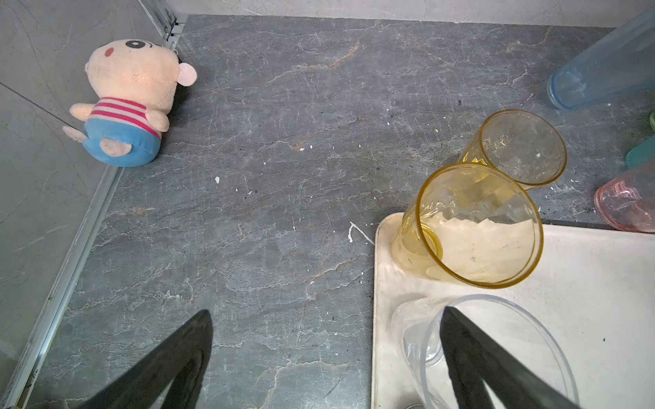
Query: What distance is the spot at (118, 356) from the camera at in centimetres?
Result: Around 26.5 centimetres
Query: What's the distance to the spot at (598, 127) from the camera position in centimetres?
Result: Around 33.8 centimetres
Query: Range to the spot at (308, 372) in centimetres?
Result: Around 25.2 centimetres
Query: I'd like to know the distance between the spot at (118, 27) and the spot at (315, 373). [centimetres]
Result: Around 60.2 centimetres
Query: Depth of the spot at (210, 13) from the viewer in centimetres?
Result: Around 47.0 centimetres
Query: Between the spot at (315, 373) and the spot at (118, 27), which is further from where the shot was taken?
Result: The spot at (118, 27)
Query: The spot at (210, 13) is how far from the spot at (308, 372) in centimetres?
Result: Around 61.2 centimetres
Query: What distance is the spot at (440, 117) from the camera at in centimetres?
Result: Around 35.4 centimetres
